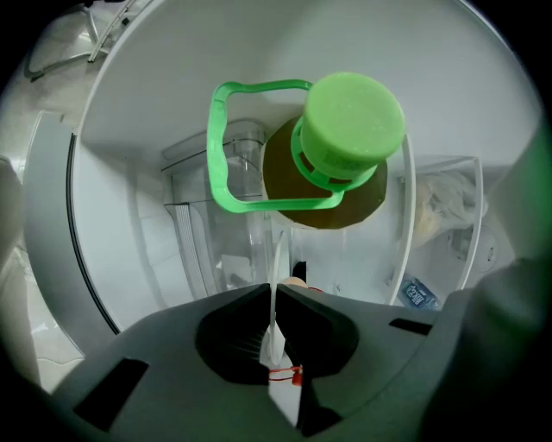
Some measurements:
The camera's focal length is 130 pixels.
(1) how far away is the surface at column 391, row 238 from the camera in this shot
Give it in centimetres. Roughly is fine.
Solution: 35 centimeters
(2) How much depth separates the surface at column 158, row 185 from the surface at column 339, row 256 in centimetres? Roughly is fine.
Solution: 25 centimeters
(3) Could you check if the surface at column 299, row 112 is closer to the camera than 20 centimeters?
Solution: yes
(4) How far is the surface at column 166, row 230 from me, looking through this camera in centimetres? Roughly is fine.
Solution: 16 centimeters
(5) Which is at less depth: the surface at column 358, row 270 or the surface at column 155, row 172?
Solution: the surface at column 155, row 172
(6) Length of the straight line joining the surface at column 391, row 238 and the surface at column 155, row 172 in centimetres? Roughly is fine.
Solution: 61 centimeters
